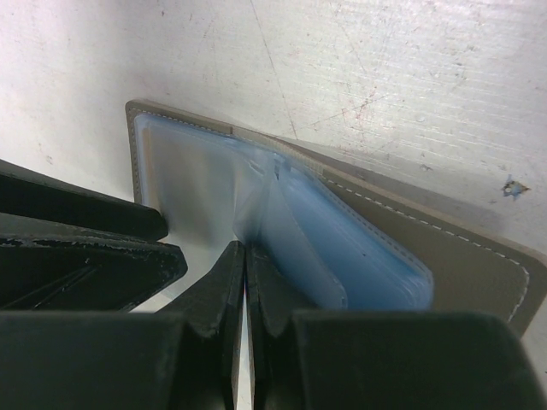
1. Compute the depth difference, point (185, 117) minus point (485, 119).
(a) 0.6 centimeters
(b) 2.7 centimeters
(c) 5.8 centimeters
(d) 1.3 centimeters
(c) 5.8 centimeters
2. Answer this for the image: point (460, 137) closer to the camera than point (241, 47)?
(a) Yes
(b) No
(a) Yes
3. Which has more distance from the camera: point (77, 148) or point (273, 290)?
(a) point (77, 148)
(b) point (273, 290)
(a) point (77, 148)
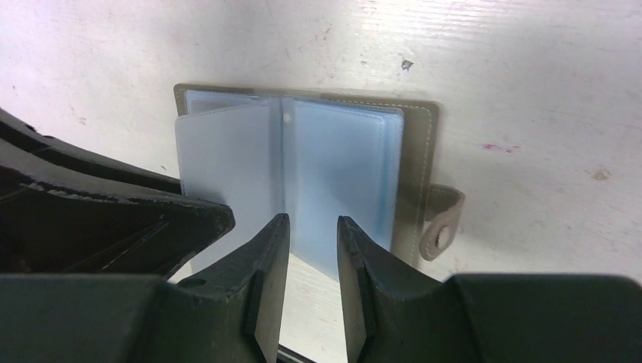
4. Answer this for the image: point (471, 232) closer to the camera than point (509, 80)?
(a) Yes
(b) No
(b) No
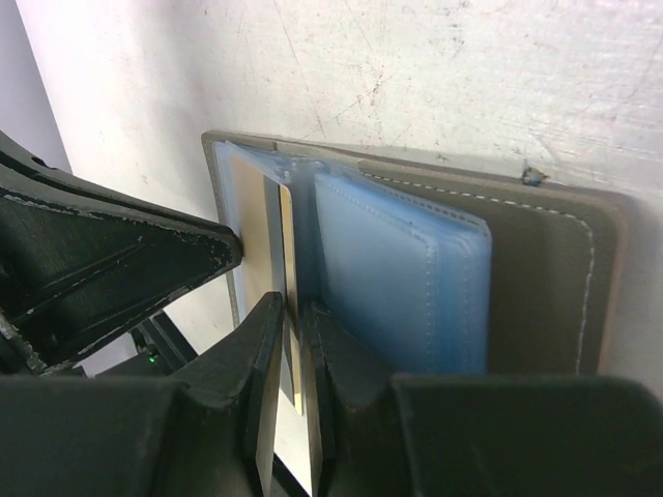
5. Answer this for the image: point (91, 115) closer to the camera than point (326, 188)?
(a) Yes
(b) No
(b) No
